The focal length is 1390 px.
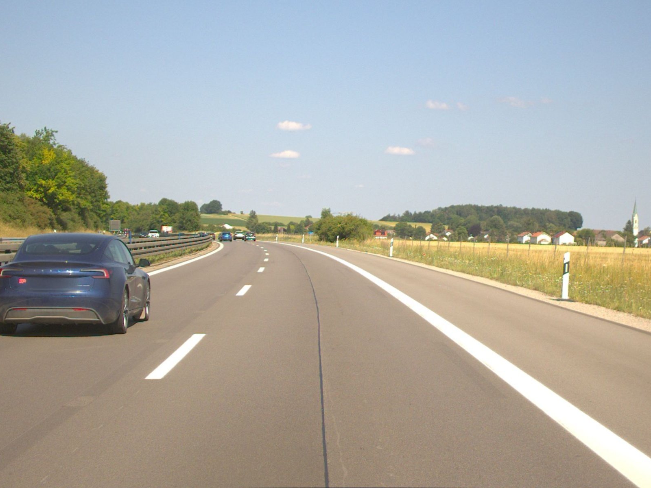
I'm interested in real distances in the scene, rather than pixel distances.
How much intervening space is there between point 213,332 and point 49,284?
3.55 m

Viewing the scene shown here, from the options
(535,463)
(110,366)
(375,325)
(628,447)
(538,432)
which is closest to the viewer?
(535,463)

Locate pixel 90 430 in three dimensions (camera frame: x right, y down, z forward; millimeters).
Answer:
(-1741, 1375, 10363)

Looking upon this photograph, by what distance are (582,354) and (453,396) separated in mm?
4672

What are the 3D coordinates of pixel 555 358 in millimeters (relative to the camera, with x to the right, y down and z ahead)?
(2693, 1334, 16267)

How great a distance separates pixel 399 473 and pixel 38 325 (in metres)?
8.93

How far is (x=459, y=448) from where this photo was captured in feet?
31.8

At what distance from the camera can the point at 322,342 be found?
60.8ft

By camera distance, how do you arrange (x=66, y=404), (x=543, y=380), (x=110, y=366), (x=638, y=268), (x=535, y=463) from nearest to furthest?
1. (x=535, y=463)
2. (x=66, y=404)
3. (x=543, y=380)
4. (x=110, y=366)
5. (x=638, y=268)

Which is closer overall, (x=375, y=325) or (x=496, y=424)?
(x=496, y=424)

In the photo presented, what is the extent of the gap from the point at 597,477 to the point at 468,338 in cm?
1078

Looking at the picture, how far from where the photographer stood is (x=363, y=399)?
41.0ft

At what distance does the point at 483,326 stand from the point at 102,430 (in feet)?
37.8

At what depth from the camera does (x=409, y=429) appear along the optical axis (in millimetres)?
10577

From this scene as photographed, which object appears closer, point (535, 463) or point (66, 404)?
point (535, 463)

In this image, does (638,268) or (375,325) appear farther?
(638,268)

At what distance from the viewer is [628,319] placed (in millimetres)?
23755

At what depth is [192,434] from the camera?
10.4 metres

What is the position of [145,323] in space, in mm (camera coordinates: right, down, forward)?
(-2794, 1231, 21647)

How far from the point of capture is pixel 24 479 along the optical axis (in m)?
8.45

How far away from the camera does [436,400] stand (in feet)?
40.6

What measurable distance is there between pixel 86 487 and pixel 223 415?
130 inches

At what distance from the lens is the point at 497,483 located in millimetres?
8386
